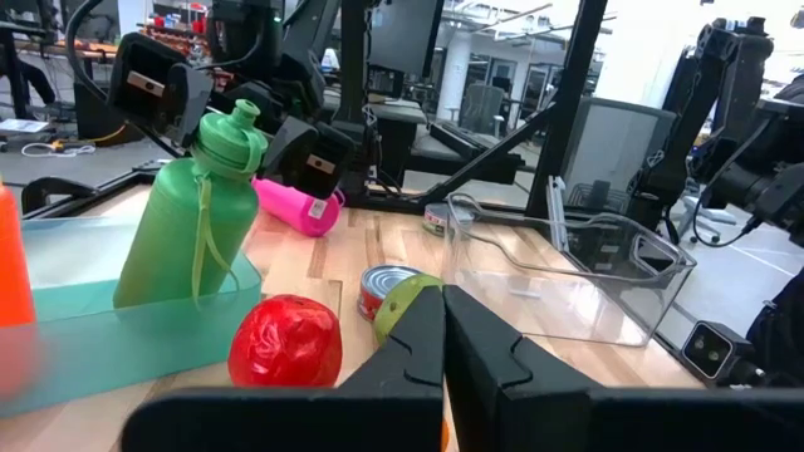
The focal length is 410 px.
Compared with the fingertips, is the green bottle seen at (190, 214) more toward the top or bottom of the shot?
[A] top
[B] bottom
A
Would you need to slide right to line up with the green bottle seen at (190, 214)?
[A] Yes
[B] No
B
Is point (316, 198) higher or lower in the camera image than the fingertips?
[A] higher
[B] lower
A
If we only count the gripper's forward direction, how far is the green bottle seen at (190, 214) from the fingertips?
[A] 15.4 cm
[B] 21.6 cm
A
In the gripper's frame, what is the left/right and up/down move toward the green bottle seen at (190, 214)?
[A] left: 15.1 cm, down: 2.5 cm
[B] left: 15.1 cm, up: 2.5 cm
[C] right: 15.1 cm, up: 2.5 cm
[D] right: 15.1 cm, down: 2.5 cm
A
